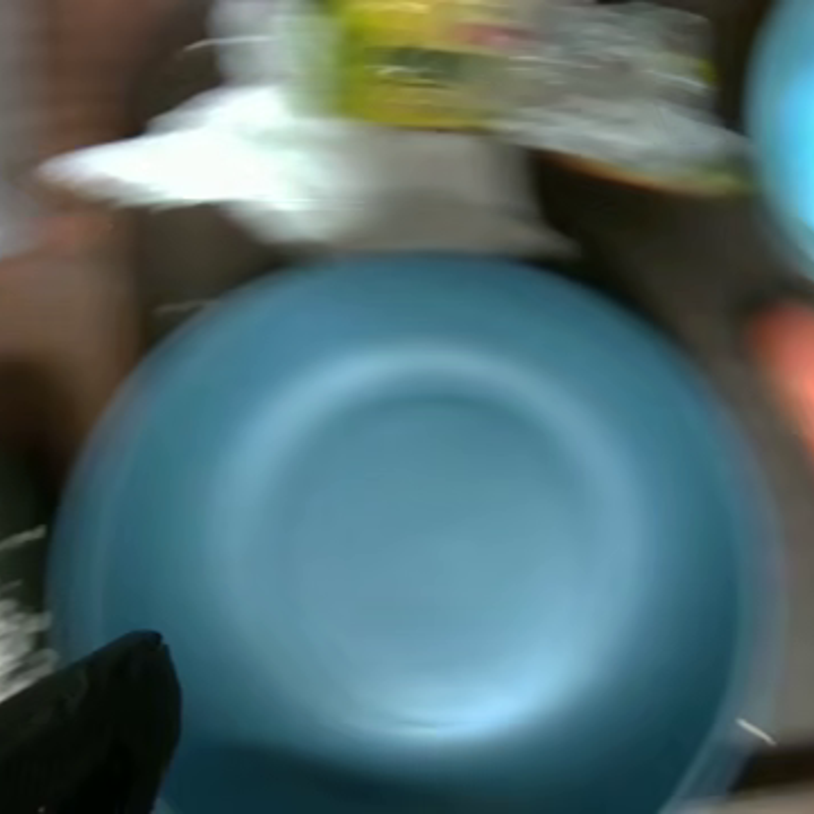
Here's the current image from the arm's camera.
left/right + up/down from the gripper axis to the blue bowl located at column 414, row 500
Left 3.4 cm; down 7.0 cm.
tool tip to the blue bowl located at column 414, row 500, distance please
16.6 cm.
